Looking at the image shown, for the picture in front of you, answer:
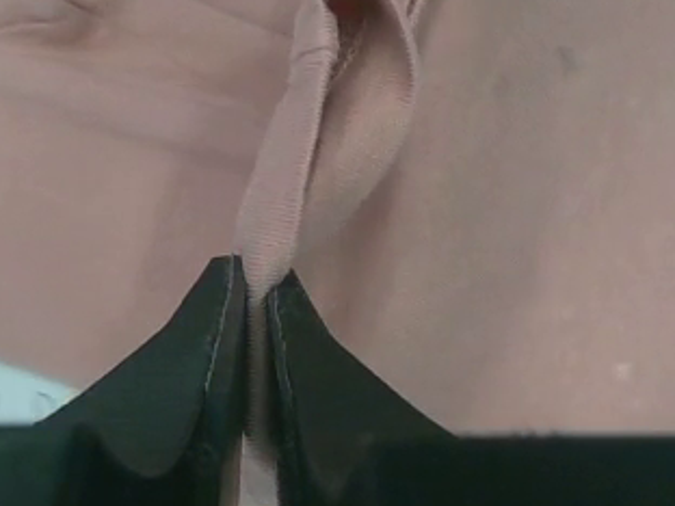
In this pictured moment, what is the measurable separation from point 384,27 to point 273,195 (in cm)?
3.1

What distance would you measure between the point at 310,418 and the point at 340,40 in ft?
0.23

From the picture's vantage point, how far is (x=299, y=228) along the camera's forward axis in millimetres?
133

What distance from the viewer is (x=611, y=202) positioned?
19.9cm

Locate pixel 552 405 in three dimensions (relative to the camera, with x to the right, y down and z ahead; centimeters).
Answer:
(4.8, 3.4, 19.9)

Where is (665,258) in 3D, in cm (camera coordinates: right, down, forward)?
(7.4, 0.1, 20.0)

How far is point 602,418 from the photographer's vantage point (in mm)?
200

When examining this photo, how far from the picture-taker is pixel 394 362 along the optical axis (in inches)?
7.44

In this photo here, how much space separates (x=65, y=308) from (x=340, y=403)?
0.16 meters

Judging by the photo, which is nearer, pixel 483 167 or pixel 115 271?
pixel 483 167

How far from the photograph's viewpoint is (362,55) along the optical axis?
0.13 meters

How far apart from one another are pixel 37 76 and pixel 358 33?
129 millimetres

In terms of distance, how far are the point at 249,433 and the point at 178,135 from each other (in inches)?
5.31

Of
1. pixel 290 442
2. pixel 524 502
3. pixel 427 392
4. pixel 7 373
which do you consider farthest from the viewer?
pixel 7 373

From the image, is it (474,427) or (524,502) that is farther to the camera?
(474,427)

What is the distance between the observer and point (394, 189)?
0.609 ft

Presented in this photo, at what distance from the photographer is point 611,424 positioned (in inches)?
7.92

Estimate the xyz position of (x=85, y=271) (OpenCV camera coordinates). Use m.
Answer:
(-0.068, 0.005, 0.226)

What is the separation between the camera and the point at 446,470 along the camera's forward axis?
33 millimetres

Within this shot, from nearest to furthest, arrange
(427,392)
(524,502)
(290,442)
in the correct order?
(524,502)
(290,442)
(427,392)

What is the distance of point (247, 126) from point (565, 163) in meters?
0.08

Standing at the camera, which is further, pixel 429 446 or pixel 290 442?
pixel 290 442

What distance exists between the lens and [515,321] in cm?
19.6
